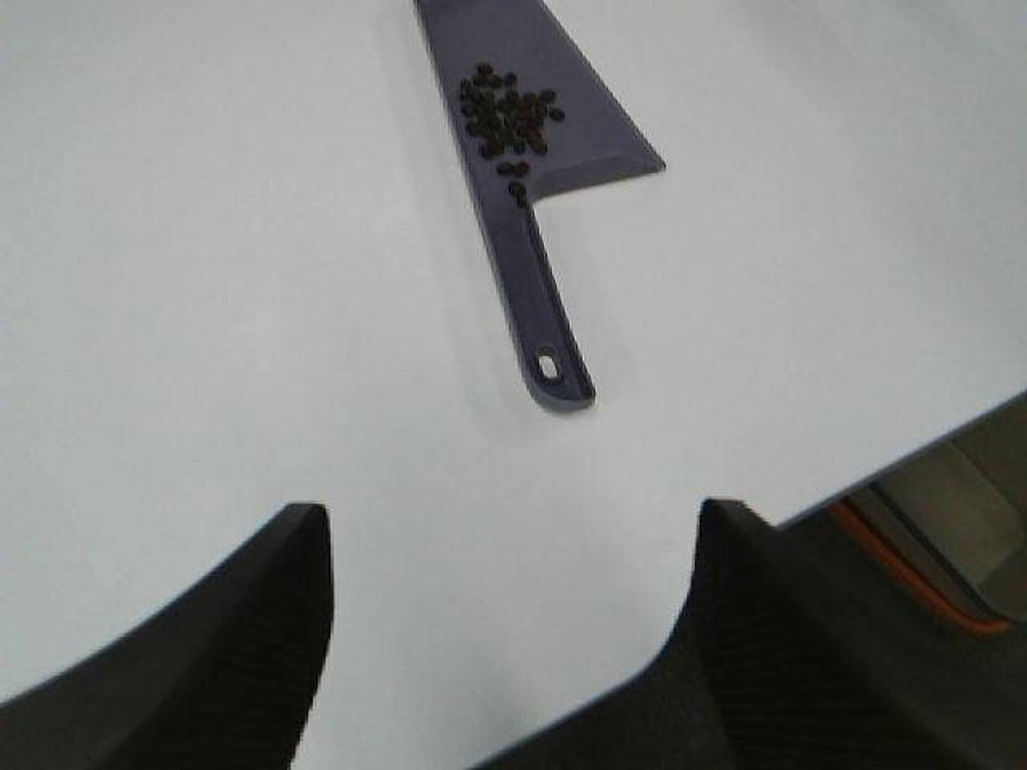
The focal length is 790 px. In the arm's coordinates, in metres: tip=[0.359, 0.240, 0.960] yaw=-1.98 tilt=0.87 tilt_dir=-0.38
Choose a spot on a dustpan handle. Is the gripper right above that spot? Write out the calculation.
Dustpan handle: at (544, 313)
Where the gripper would land: (512, 706)
Offset right in the image ≈ 0.016 m
Offset up in the image ≈ 0.189 m
Image right, in the arm's axes = (cos(yaw), sin(yaw)) = (cos(-1.98), sin(-1.98)) = (-0.398, -0.917)
Image up, in the arm's axes = (-sin(yaw), cos(yaw)) = (0.917, -0.398)
Move = offset right × image right + offset up × image up = 0.016 × (-0.398, -0.917) + 0.189 × (0.917, -0.398) = (0.167, -0.090) m
Goal = tip + move = (0.359, 0.240) + (0.167, -0.090) = (0.526, 0.150) m
Length of the move = √(0.167² + (-0.090)²) = 0.190 m
Lined up (within 0.02 m)? 0.190 ≥ 0.02, so no
